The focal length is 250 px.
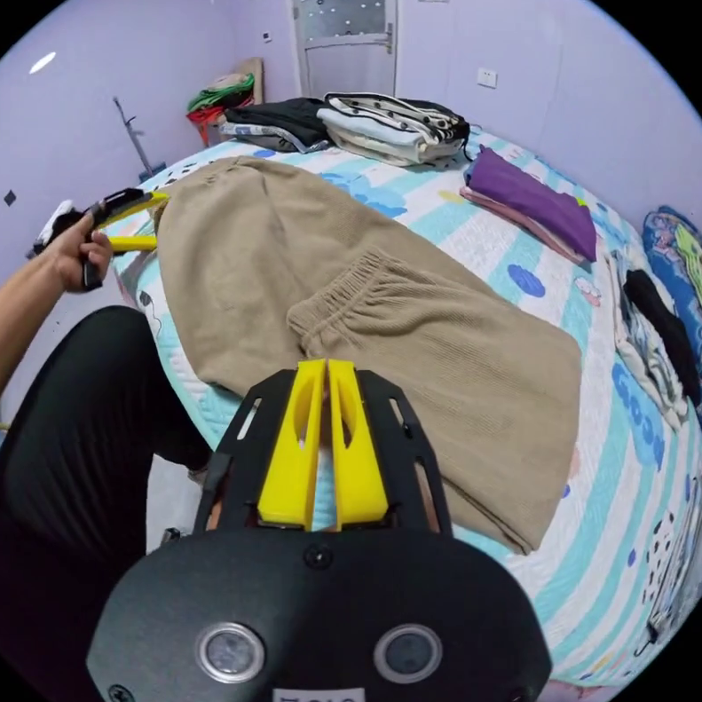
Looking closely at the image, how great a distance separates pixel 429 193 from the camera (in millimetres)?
462

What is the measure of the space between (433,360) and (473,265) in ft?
0.742

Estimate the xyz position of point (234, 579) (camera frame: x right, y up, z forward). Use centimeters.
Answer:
(-2.3, -4.7, 3.4)

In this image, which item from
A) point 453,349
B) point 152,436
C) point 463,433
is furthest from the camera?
point 152,436

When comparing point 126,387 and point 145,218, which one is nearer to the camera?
point 126,387

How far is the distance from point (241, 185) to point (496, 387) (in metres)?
0.428

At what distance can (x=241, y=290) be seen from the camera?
0.820 ft

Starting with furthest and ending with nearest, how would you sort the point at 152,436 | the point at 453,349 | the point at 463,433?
the point at 152,436
the point at 453,349
the point at 463,433

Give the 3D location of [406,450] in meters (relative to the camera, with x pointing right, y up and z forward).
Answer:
(0.018, -0.032, 0.076)

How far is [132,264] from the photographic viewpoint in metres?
0.336

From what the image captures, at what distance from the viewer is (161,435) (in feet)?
1.019

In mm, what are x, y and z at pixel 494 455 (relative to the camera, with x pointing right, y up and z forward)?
(123, -85, 181)

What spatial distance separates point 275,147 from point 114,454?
30.64 inches

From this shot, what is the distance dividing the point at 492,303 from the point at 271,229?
0.277 meters

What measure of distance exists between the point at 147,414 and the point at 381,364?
12.43 inches

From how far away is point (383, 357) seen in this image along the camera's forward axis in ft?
0.727

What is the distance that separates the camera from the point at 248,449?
7.1 cm

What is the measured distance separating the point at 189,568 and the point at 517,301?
42.7 centimetres

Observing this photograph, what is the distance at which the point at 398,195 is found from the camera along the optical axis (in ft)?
1.472

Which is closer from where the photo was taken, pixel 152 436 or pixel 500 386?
pixel 500 386

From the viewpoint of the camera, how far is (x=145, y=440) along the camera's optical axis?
259mm

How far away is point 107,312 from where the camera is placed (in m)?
0.247
